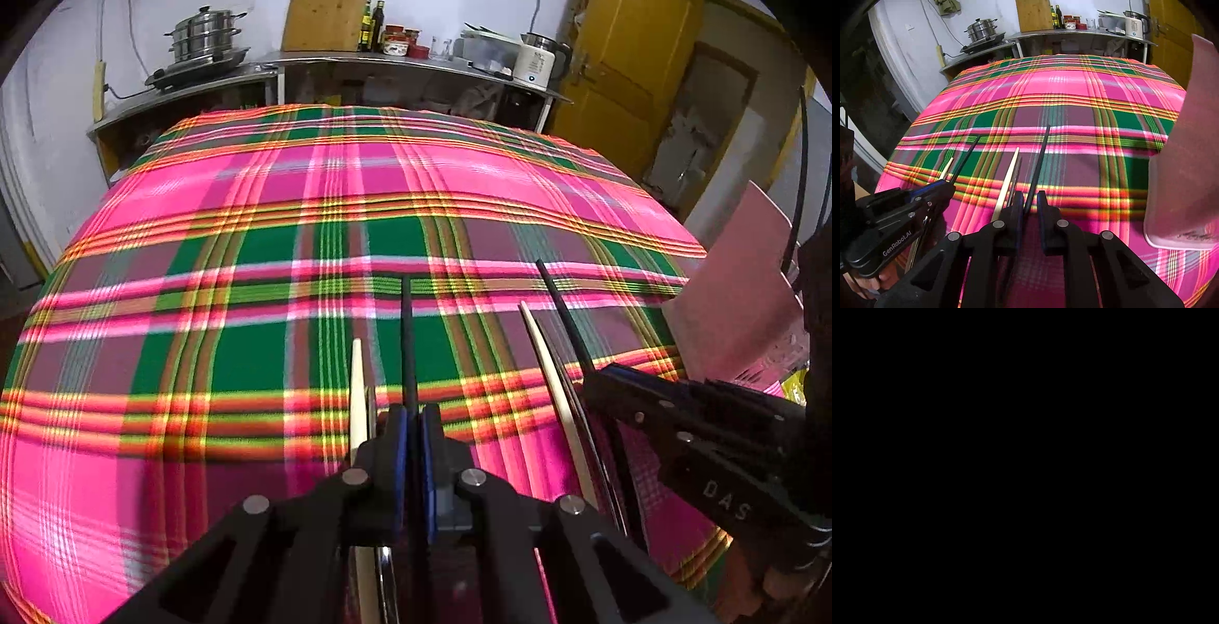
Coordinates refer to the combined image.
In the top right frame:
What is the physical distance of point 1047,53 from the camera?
1081 millimetres

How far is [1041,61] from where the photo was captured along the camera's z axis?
1.075 feet

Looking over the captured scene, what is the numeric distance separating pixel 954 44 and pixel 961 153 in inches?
61.65

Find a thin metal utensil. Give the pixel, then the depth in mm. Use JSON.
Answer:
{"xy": [1015, 180], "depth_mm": 141}

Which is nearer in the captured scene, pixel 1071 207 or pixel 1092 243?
pixel 1092 243

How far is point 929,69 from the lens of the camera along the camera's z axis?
0.846 m

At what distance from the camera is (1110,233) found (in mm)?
65

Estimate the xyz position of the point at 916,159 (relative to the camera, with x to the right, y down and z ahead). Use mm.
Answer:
(-200, 1, 205)

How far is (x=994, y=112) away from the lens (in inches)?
8.38

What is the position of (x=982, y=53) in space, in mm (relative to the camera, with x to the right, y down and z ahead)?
(-342, -799, 850)

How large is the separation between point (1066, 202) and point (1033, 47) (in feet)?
4.514

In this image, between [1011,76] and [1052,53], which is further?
[1052,53]

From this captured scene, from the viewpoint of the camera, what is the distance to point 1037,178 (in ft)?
0.450

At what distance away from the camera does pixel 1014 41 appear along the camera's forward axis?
796mm

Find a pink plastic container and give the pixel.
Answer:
(1184, 166)

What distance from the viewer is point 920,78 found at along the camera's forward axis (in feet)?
2.630

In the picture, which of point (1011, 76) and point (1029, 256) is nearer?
point (1029, 256)

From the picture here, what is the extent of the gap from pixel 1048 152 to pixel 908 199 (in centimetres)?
15.9

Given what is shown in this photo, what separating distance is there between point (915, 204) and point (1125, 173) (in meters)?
0.195
